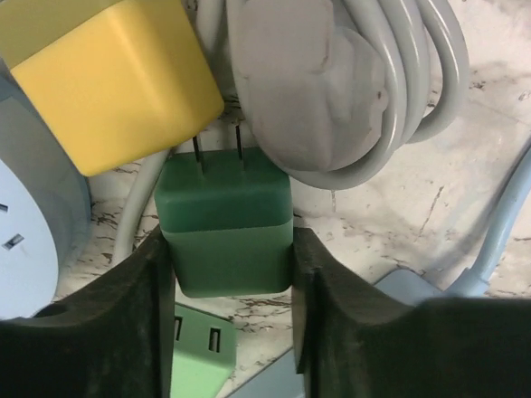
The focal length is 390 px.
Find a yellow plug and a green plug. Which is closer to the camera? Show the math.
Yellow plug: pixel (91, 33), depth ≈ 8.1 cm
Green plug: pixel (222, 190), depth ≈ 11.4 cm
Compare the depths: 8.1 < 11.4
Answer: yellow plug
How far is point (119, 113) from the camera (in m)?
0.090
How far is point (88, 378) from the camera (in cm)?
6.1
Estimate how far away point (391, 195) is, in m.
0.145
